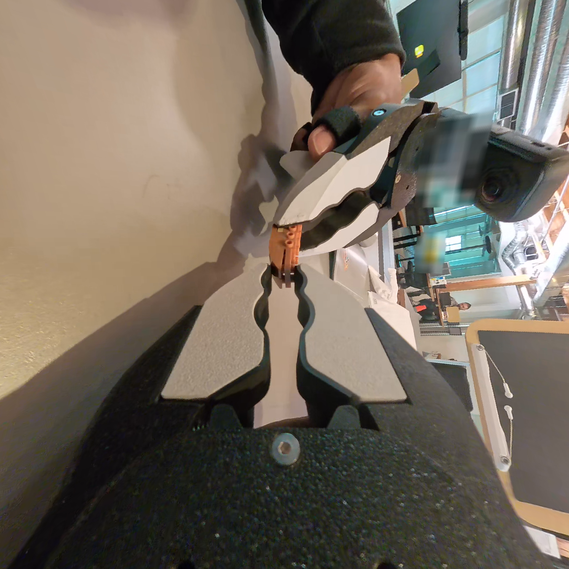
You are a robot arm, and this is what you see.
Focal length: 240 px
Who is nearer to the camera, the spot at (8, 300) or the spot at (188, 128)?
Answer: spot at (8, 300)
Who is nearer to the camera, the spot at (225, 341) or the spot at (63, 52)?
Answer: spot at (225, 341)
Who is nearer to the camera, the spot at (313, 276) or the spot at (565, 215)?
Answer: spot at (313, 276)
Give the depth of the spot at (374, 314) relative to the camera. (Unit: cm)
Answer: 9.3
